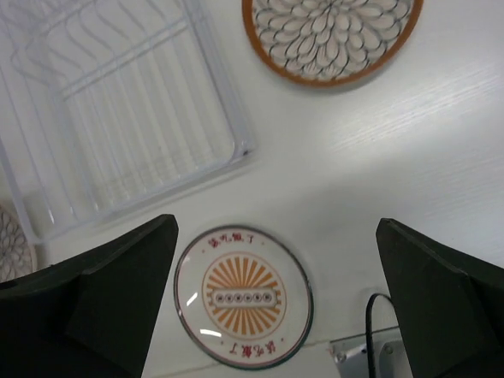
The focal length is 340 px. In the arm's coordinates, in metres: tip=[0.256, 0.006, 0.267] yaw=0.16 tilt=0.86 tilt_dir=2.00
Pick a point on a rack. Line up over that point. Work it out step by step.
Rack: pixel (121, 112)
Where the gripper would land: (342, 185)
Error right in the image ≈ -0.321 m
Error up in the image ≈ 0.106 m
Image right, in the arm's axes = (cos(yaw), sin(yaw)) = (cos(0.16), sin(0.16)) = (0.987, 0.159)
Image up, in the arm's axes = (-sin(yaw), cos(yaw)) = (-0.159, 0.987)
Move = error right * image right + error up * image up = -0.321 * (0.987, 0.159) + 0.106 * (-0.159, 0.987) = (-0.334, 0.054) m
Goal = tip + move = (0.256, 0.006) + (-0.334, 0.054) = (-0.078, 0.060) m
Length of the move = sqrt((-0.334)^2 + 0.054^2) = 0.338 m
Already lined up (within 0.02 m)? 0.338 >= 0.02, so no
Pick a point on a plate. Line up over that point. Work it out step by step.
Plate: pixel (326, 26)
Where the gripper would land: (342, 185)
Error right in the image ≈ -0.018 m
Error up in the image ≈ 0.192 m
Image right, in the arm's axes = (cos(yaw), sin(yaw)) = (cos(0.16), sin(0.16)) = (0.987, 0.159)
Image up, in the arm's axes = (-sin(yaw), cos(yaw)) = (-0.159, 0.987)
Move = error right * image right + error up * image up = -0.018 * (0.987, 0.159) + 0.192 * (-0.159, 0.987) = (-0.048, 0.187) m
Goal = tip + move = (0.256, 0.006) + (-0.048, 0.187) = (0.208, 0.193) m
Length of the move = sqrt((-0.048)^2 + 0.187^2) = 0.193 m
Already lined up (within 0.02 m)? 0.193 >= 0.02, so no
